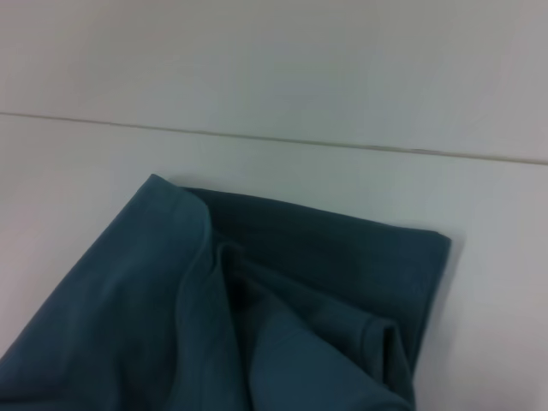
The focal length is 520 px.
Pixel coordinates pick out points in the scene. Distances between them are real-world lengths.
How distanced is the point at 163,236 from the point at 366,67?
19.8cm

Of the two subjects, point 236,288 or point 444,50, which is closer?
point 236,288

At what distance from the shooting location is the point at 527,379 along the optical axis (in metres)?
0.249

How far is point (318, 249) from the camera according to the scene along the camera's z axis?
318mm

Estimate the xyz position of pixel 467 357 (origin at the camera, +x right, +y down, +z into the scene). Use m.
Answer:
(0.095, 0.075, 0.262)

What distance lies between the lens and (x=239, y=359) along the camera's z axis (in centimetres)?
26.9

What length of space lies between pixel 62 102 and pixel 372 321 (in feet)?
1.248

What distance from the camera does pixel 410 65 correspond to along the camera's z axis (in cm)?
37.8

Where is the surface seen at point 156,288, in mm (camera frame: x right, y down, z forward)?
(-71, 46, 300)

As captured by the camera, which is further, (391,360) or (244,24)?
(244,24)

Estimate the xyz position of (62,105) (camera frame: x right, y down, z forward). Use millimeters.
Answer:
(-205, -97, 496)

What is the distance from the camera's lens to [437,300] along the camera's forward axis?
0.282 m

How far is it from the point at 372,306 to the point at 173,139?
8.61 inches

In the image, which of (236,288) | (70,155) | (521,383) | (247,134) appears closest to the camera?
(521,383)

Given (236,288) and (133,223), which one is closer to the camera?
(236,288)

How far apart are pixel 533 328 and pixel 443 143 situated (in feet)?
0.417

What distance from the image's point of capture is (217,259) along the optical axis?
30.0 centimetres

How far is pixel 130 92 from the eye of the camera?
47.1 centimetres

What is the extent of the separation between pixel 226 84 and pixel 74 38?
0.221m

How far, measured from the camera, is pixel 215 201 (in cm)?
36.1

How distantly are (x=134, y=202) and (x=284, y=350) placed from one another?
16.1 cm

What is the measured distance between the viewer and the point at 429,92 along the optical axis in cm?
35.9

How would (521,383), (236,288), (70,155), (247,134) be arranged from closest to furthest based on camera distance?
(521,383)
(236,288)
(247,134)
(70,155)
